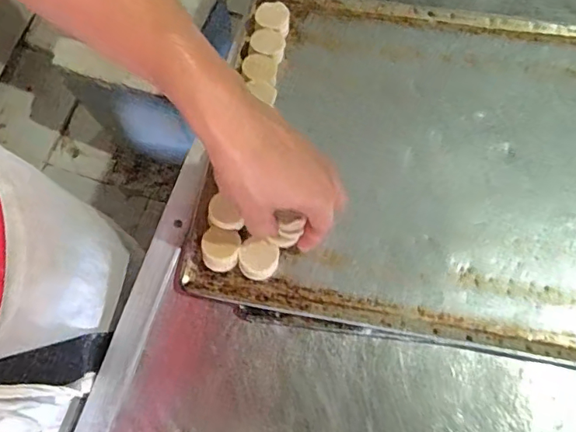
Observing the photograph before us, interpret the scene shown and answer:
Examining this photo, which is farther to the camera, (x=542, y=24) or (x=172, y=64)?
(x=542, y=24)

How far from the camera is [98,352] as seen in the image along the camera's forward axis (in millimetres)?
448

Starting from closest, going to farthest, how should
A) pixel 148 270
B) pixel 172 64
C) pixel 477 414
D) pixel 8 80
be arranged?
1. pixel 172 64
2. pixel 477 414
3. pixel 148 270
4. pixel 8 80

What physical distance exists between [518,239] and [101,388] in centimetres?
39.4

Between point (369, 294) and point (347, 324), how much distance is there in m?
0.03

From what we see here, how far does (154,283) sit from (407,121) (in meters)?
0.29

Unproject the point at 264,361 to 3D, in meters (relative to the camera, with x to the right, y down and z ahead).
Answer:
(-0.021, 0.128, 0.437)

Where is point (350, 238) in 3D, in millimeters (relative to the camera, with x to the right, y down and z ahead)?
(58, 21, 461)

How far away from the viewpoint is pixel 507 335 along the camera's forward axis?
1.379 feet

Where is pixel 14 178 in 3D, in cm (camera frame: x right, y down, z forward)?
(-21.3, -2.9, 38.7)

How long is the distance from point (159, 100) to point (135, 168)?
41.8 centimetres

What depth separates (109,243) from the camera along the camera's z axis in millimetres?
487

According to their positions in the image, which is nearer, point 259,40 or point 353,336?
point 353,336

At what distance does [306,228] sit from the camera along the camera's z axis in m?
0.41

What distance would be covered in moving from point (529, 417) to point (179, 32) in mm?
402

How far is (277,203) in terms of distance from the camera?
35.6 centimetres

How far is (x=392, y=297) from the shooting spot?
435 mm

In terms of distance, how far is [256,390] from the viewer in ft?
1.41

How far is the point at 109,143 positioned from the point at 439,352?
48.76 inches

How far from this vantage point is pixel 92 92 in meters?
1.24

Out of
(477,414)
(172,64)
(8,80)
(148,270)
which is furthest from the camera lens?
(8,80)

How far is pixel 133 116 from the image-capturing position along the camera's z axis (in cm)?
123.7
